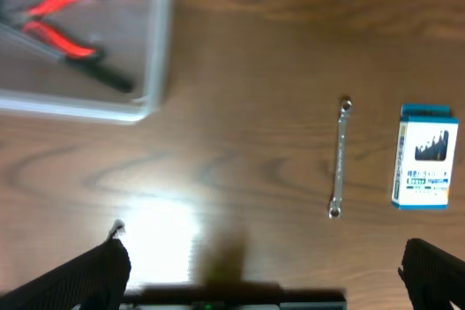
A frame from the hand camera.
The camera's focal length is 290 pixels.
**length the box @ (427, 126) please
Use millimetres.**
149

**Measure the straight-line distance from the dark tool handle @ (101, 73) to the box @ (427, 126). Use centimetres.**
43

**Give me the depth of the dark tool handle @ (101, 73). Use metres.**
0.35

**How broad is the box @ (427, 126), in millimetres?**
81

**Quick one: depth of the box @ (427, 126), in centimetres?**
39

